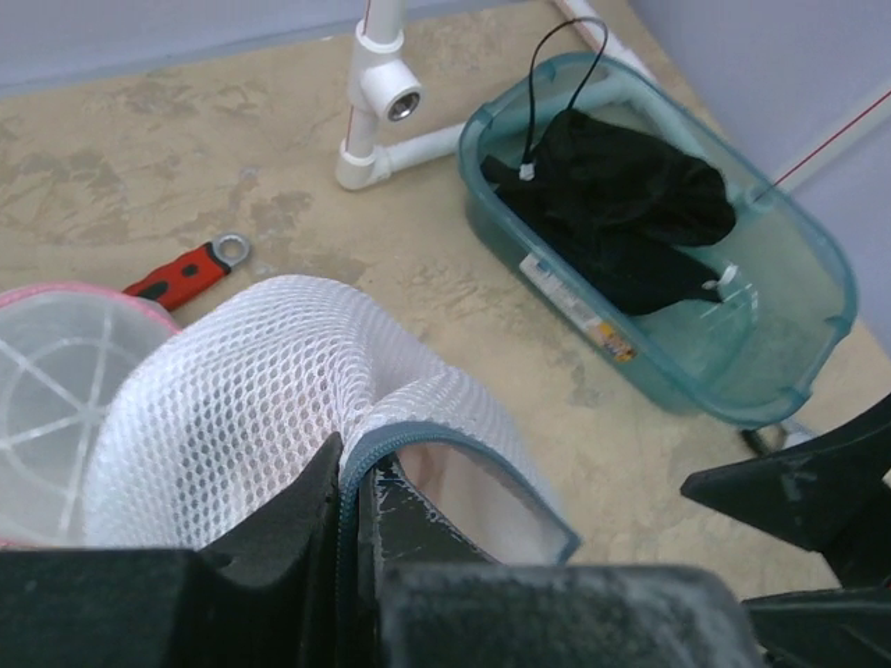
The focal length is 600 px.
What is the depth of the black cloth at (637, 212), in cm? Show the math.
Real size ≈ 21.1 cm
Opposite edges: (546, 129), (716, 284)
Size in pixels = √((716 − 546)² + (284 − 129)²) = 230 px
Depth = focal length × real size / size in pixels = 600 × 21.1 / 230 = 55.0 cm
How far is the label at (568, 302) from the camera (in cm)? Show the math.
Real size ≈ 12.4 cm
Opposite edges: (524, 259), (628, 359)
Size in pixels = √((628 − 524)² + (359 − 259)²) = 144 px
Depth = focal length × real size / size in pixels = 600 × 12.4 / 144 = 51.7 cm
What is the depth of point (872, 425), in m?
0.29
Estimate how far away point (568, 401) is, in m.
0.53
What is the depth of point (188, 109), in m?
0.56
